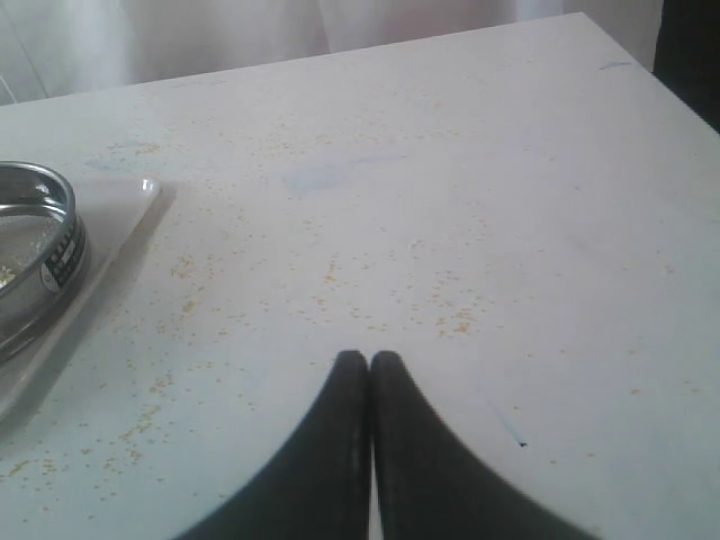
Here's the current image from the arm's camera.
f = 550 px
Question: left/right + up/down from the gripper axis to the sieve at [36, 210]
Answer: Move 25.7 centimeters left and 5.6 centimeters down.

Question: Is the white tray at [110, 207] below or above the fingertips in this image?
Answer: The white tray at [110, 207] appears above the fingertips in the image.

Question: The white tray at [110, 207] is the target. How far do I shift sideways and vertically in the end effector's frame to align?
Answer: Go 20.6 centimeters left and 5.9 centimeters down.

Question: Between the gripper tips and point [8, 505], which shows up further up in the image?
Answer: In the image, the gripper tips appear further up.

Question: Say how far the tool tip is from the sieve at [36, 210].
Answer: Distance is 42.6 centimeters.

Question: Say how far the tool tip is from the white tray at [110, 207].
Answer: Distance is 41.3 centimeters.

